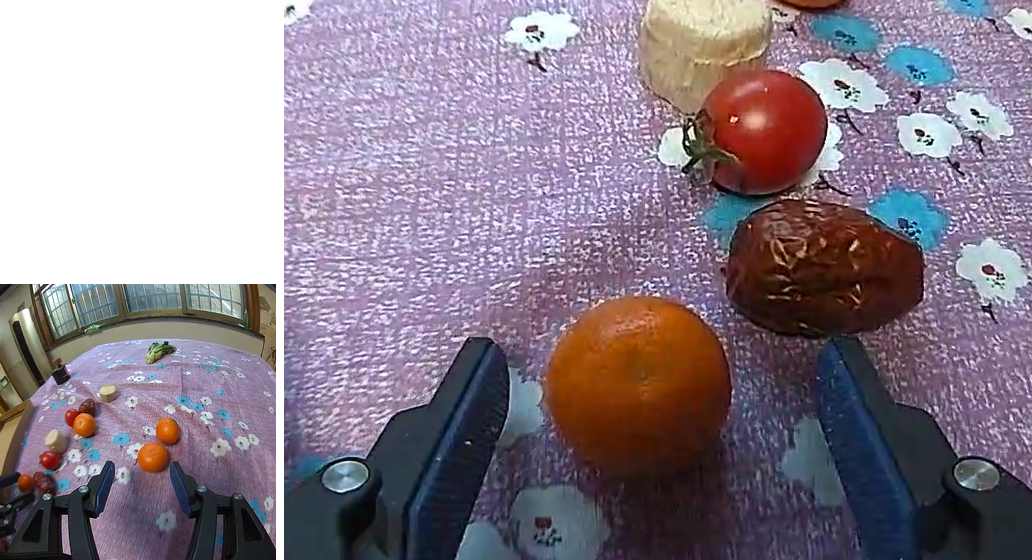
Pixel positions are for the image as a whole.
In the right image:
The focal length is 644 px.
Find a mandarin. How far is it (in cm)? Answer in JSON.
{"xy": [639, 385], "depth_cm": 10.7}
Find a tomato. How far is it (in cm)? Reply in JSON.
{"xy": [760, 131], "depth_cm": 14.3}
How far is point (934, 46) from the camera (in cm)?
19.8
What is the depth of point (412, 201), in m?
0.154
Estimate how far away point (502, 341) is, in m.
0.134
